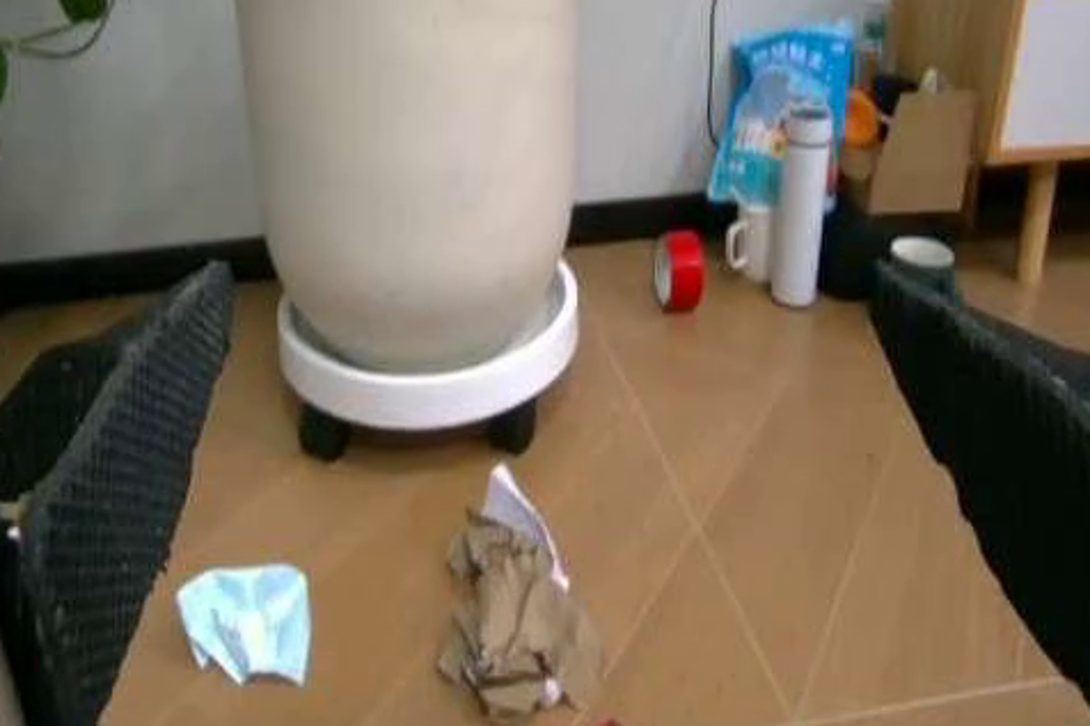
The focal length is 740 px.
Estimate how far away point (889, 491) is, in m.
0.822
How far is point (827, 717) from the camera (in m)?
0.610
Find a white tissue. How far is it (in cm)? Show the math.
Location: (246, 614)
Edges: (184, 624), (310, 624)
Span in the image = 310 − 184 = 126 px
Actual span ≈ 11.2 cm
Distance from the camera = focal length × actual span ÷ span in the image = 740 × 11.2 ÷ 126 = 65.8 cm
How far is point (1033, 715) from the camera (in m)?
0.603
